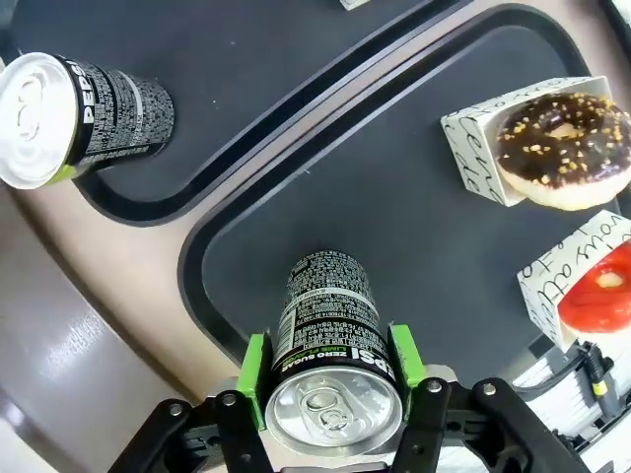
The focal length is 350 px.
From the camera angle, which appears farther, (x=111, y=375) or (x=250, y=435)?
(x=111, y=375)

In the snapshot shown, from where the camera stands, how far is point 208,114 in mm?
201

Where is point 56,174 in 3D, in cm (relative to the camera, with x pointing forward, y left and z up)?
(10.1, 9.5, 2.9)

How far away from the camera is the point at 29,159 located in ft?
0.311

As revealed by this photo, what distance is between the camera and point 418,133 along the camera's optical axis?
213 mm

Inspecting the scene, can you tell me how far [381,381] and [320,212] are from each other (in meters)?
0.139

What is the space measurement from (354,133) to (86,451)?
0.433 metres

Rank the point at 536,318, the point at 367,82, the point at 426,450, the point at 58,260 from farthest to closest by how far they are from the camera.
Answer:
the point at 536,318 > the point at 58,260 > the point at 367,82 > the point at 426,450

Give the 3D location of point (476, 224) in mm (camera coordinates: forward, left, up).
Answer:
(237, -110, 22)

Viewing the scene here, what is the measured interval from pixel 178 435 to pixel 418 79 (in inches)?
8.76

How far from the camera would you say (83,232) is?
0.725 ft

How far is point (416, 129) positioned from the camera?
21.2 cm

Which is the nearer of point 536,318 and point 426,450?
point 426,450

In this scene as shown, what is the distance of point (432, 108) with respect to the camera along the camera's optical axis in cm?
20.8

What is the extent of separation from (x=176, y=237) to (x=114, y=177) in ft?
0.201

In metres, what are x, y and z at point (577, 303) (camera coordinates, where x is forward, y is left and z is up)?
(0.200, -0.175, -0.033)

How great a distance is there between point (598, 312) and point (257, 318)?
0.240 meters

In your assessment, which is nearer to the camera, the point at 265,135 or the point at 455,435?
the point at 455,435

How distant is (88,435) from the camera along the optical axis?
0.292m

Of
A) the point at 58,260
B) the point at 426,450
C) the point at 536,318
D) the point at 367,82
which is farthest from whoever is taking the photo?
the point at 536,318

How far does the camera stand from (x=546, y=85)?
185 millimetres

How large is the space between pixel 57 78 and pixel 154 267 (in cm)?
16.5

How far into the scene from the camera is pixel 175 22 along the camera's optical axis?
0.178m
